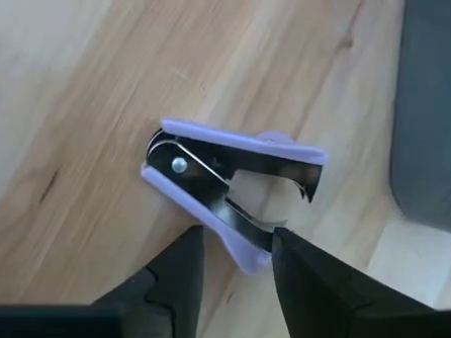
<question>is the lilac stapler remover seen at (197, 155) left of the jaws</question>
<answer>Yes</answer>
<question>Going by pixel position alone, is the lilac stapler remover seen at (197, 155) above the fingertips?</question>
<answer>Yes</answer>
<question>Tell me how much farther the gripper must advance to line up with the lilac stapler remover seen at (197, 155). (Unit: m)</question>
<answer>0.006</answer>
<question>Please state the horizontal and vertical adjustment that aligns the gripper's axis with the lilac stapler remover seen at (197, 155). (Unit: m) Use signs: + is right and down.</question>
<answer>[-0.014, -0.027]</answer>
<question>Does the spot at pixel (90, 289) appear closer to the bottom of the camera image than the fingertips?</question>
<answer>Yes</answer>
